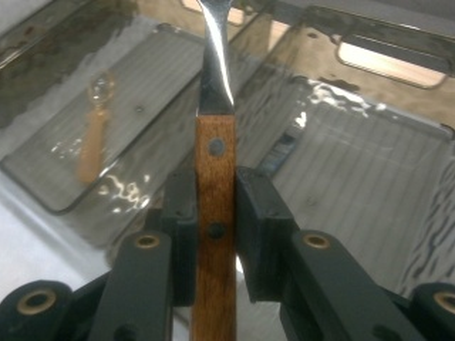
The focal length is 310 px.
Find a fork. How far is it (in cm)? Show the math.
Position in the image: (213, 164)
Opposite edges: (195, 170), (234, 170)
Span in the image = 234 - 195 = 39 px
Real span ≈ 1.1 cm
Distance = focal length × real span / span in the image = 310 × 1.1 / 39 = 8.7 cm
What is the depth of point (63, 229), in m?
0.257
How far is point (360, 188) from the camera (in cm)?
24.8
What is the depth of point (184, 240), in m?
0.070
